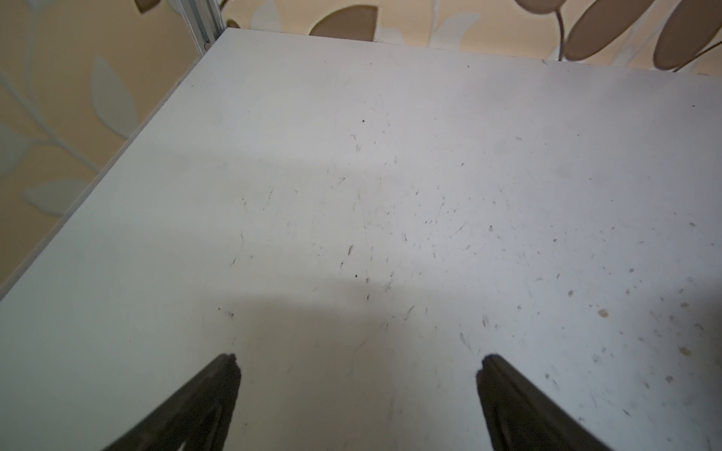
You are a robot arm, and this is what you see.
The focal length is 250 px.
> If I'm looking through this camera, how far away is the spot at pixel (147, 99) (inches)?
11.5 inches, roughly.
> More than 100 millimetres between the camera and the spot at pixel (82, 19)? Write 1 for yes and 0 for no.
1
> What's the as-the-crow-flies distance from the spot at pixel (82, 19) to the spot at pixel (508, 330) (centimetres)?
approx 41.6 centimetres
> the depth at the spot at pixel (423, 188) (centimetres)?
Roughly 21.2 centimetres.
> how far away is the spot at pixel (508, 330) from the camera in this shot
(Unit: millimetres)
That's 154 millimetres.
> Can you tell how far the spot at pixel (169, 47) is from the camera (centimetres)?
Roughly 31.5 centimetres from the viewpoint.
